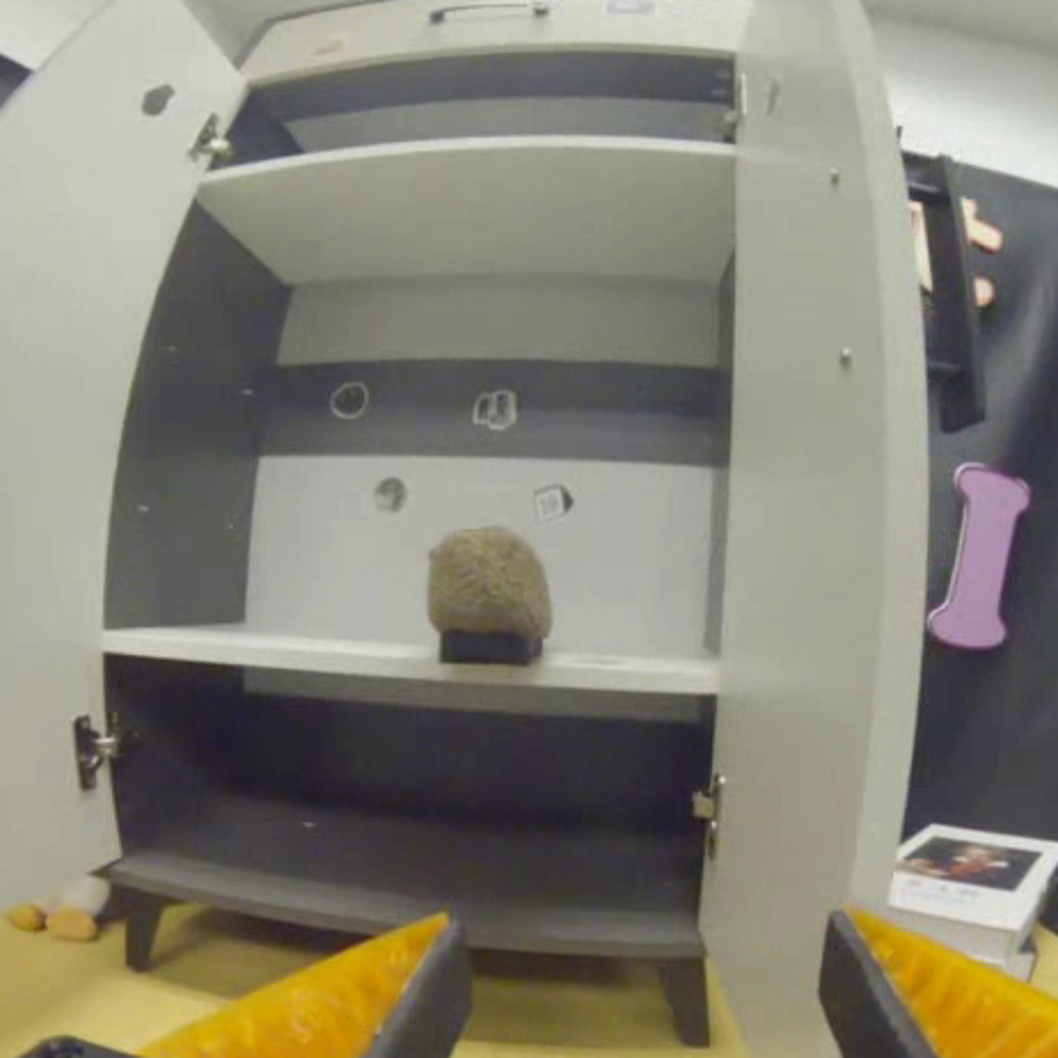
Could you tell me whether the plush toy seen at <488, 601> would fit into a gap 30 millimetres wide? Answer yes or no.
no

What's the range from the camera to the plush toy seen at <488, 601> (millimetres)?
approximately 412 millimetres

